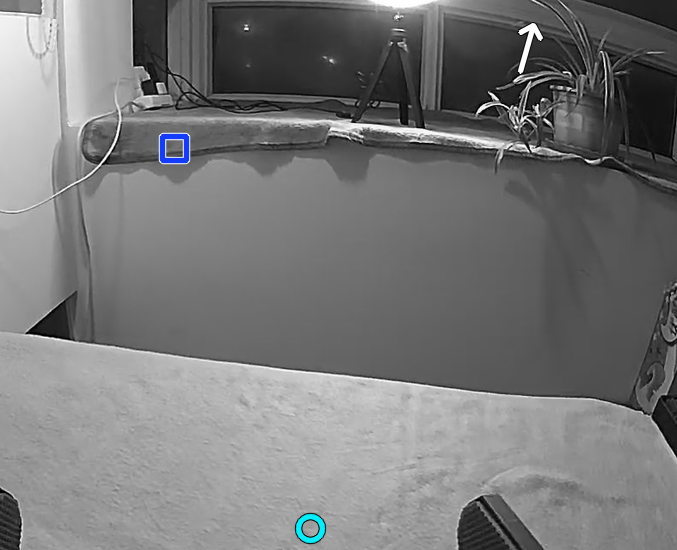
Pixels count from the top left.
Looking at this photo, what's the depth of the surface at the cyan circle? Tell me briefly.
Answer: I'd say 305 millimeters.
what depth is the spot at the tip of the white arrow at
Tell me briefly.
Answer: Somewhere near 1395 millimeters.
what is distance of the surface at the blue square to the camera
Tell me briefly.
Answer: The surface at the blue square sits about 828 millimeters away.
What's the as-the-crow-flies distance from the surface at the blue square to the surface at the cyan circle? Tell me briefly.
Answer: ~687 millimeters
